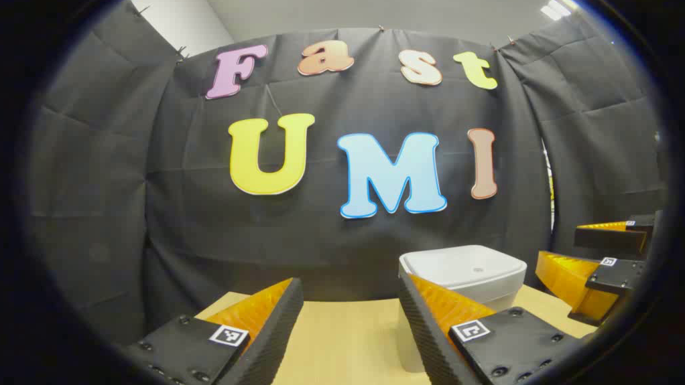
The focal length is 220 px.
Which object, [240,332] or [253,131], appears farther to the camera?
[253,131]

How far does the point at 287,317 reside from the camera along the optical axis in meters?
0.11

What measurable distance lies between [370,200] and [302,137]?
1.187 ft

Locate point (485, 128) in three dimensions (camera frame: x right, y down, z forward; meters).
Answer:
(0.638, -0.315, 0.761)

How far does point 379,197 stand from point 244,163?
52.8 cm

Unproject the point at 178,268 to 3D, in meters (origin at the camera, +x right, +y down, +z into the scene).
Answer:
(-0.787, 0.424, 0.746)

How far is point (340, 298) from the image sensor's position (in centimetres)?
75.5

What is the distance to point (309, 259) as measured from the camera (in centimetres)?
75.4

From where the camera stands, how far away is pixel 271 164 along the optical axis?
76.5 centimetres

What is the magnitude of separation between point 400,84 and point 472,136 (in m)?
0.39

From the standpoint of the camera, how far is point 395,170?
0.75 m

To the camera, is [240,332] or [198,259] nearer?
[240,332]

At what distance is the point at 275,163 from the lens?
766 millimetres

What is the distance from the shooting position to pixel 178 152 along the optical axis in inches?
29.57

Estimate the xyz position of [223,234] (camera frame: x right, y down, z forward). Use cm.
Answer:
(-47.6, 19.3, 75.1)

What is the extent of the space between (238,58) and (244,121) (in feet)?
1.43

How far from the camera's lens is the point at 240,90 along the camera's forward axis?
769 millimetres

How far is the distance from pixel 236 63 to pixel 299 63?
1.089 ft

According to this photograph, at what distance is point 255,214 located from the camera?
2.474 ft

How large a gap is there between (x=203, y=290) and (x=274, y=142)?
839 mm

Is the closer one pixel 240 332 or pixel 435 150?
pixel 240 332
